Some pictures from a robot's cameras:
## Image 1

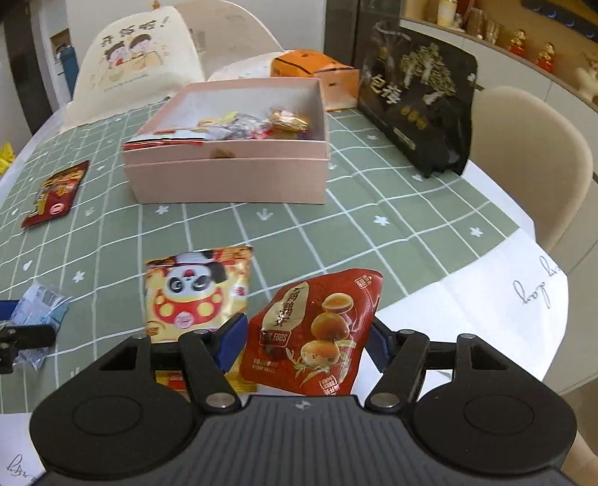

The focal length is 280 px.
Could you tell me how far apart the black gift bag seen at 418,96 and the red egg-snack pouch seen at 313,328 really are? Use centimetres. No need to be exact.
about 31 cm

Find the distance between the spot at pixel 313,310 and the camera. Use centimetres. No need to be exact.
about 13 cm

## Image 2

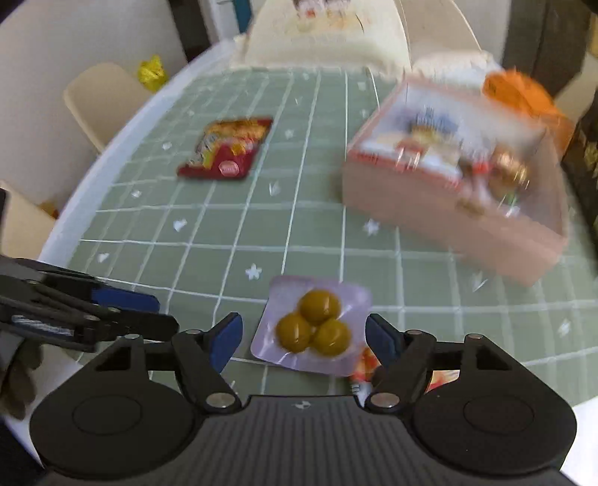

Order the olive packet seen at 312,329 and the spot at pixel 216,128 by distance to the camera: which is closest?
the olive packet seen at 312,329

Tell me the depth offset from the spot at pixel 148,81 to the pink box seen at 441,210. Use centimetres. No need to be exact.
about -165 cm

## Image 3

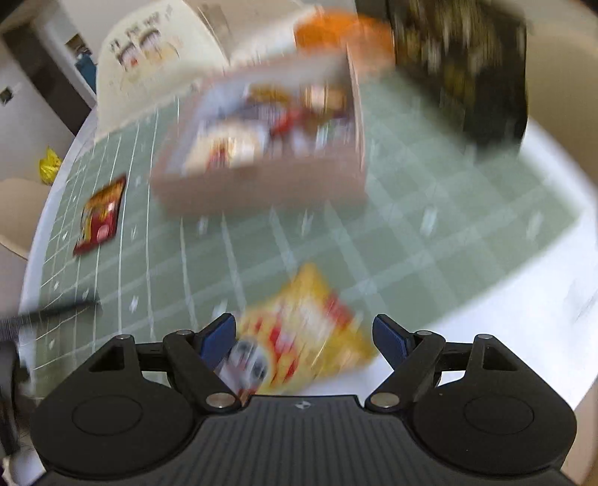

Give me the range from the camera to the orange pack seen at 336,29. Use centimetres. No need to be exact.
about 29 cm

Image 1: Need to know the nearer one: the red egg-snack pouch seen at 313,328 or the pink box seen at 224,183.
the red egg-snack pouch

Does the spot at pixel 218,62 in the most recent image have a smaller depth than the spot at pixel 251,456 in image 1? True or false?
false

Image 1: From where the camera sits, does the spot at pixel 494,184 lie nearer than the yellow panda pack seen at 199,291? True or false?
false

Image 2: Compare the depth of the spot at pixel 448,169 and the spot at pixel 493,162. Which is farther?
the spot at pixel 493,162

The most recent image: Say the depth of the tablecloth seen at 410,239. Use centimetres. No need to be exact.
about 21 cm

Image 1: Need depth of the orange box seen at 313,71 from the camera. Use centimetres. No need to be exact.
about 36 cm

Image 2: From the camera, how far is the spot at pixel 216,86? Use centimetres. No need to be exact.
about 48 cm

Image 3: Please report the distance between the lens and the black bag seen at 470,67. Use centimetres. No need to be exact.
about 18 cm

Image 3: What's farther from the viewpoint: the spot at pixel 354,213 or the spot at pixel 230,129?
the spot at pixel 230,129

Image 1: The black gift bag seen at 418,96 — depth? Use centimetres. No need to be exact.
about 28 cm

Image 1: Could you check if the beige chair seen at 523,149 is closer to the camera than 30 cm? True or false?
false

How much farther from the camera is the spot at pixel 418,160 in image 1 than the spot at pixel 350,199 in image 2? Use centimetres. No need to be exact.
5 cm

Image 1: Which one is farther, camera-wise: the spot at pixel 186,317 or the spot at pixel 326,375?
the spot at pixel 186,317

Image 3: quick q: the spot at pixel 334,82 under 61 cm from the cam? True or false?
true

